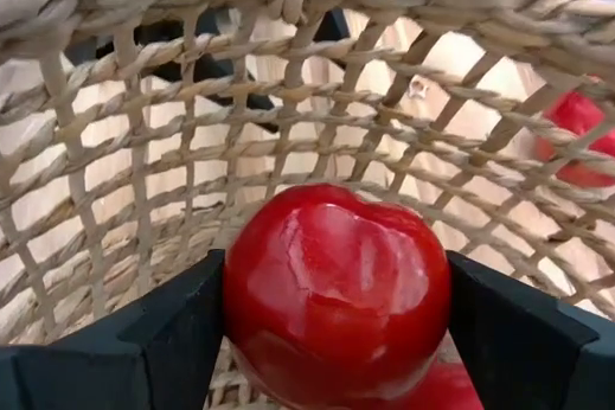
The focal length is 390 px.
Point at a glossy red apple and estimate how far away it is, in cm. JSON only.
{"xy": [333, 294], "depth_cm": 8.2}
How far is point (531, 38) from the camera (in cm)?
11.5
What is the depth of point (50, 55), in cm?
10.3
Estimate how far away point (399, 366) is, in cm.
8.4
